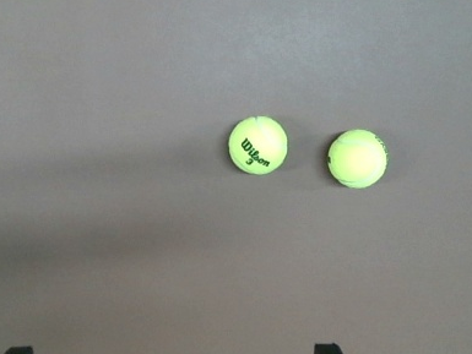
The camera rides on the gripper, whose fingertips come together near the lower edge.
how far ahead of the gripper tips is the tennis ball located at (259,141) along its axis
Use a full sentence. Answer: Measured along the approach axis, the fingertips are short of the tennis ball located at (259,141) by 14.5 in.
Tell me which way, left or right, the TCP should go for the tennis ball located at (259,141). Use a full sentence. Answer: The side of the gripper that the tennis ball located at (259,141) is on is the right.
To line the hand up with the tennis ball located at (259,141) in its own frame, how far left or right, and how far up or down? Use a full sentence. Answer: The in-plane displacement from the gripper axis to the tennis ball located at (259,141) amounts to 2.9 in right and 2.4 in up.
